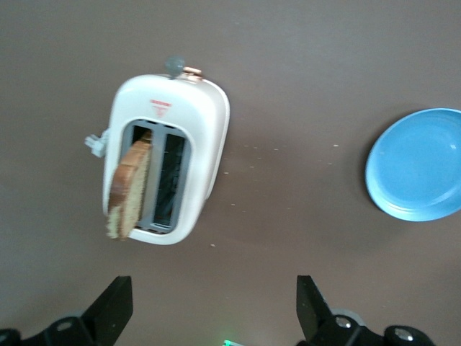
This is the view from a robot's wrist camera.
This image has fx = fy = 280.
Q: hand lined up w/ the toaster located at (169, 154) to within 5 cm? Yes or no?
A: no
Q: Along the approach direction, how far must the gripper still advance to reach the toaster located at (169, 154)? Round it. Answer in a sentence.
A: The gripper's remaining advance to be level with the toaster located at (169, 154) is 0.20 m.
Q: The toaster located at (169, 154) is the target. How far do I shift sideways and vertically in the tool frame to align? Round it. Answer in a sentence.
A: To line the gripper up with the toaster located at (169, 154) in its own frame, it should move 0.07 m left and 0.07 m up.
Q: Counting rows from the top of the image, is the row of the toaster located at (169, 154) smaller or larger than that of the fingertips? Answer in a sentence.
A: The row number is smaller for the toaster located at (169, 154).
